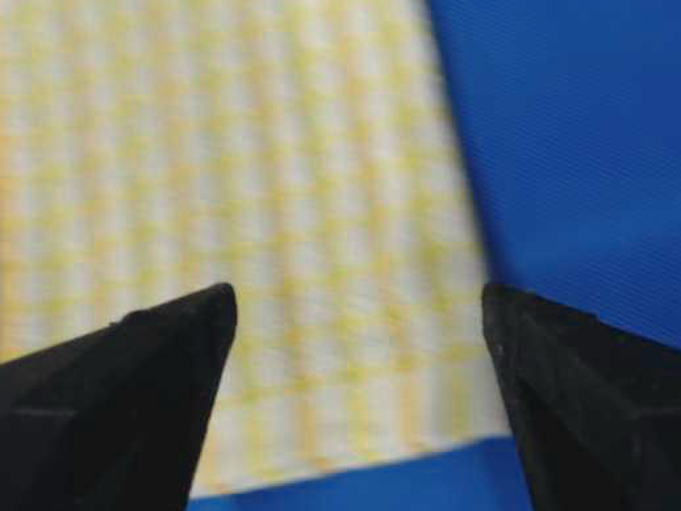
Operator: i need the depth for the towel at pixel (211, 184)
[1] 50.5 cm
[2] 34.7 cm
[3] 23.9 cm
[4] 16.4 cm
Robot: 3
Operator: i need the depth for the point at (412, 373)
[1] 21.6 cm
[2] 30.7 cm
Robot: 1
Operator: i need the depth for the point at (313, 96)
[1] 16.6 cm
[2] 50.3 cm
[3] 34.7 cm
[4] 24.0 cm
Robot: 4
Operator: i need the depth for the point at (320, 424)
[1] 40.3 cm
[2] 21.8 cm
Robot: 2
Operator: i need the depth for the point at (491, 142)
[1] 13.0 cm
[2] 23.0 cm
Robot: 2
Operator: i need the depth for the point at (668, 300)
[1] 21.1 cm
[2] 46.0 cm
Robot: 1
